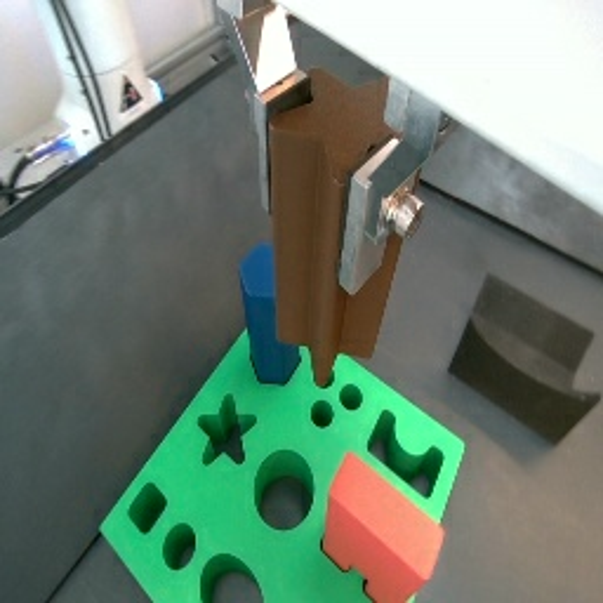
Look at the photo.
Input: Pixel (356, 81) further away than pixel (281, 163)?
Output: yes
Input: Guess how far pixel (361, 187) is from the lens.
Output: 10.7 centimetres
Input: What's the camera depth reading for pixel (154, 366)?
Output: 38.3 centimetres
Input: what depth is pixel (286, 295) at
Output: 17.0 centimetres
